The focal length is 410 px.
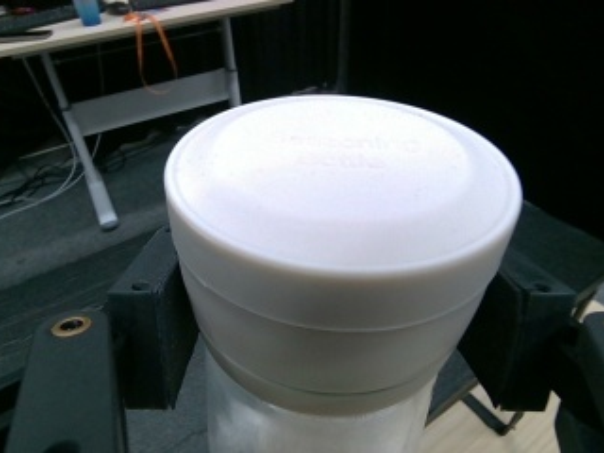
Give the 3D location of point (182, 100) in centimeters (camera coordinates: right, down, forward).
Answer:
(-54.5, -57.0, 183.4)

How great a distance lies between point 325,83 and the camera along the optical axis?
2.399 meters

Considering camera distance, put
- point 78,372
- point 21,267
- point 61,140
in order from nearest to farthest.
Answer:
1. point 78,372
2. point 21,267
3. point 61,140

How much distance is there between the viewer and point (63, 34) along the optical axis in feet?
3.938

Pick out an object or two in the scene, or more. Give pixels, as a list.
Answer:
- white-lidded glass jar (336, 263)

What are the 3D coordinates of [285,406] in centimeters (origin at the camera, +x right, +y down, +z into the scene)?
(-0.3, 3.1, 7.1)

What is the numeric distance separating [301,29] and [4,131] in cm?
146.4

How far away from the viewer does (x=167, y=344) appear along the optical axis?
0.239 ft

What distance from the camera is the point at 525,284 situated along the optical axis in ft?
0.244

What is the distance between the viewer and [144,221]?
1613mm

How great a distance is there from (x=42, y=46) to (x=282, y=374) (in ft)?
4.752

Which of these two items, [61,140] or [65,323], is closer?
[65,323]

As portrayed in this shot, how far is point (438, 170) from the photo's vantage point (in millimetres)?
68

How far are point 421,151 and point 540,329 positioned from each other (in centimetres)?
3.8

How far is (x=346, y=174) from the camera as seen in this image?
0.217 feet

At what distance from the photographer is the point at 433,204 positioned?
2.42 inches

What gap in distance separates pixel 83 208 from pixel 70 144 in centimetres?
38.8

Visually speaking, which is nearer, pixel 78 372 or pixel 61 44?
pixel 78 372
